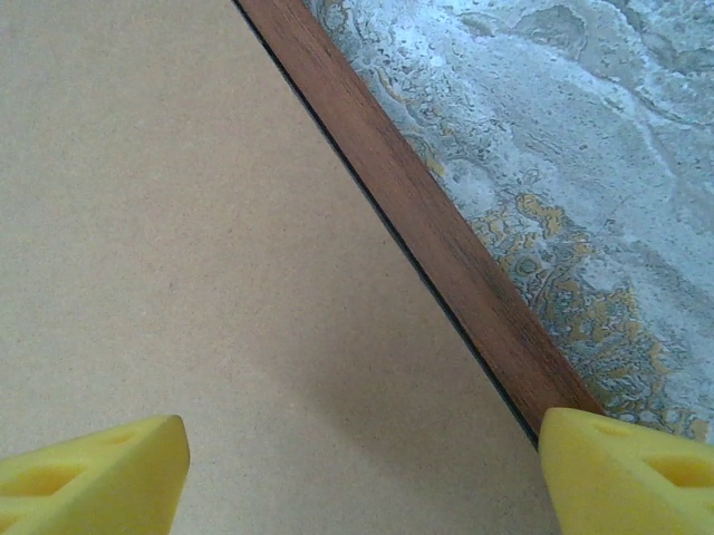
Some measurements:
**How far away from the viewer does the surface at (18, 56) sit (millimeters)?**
183 mm

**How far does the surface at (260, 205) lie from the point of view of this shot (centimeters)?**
13.9 cm

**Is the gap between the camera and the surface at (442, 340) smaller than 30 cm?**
yes

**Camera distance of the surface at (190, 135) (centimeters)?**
15.0 cm

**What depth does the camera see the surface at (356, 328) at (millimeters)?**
126 mm

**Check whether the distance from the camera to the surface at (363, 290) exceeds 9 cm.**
yes

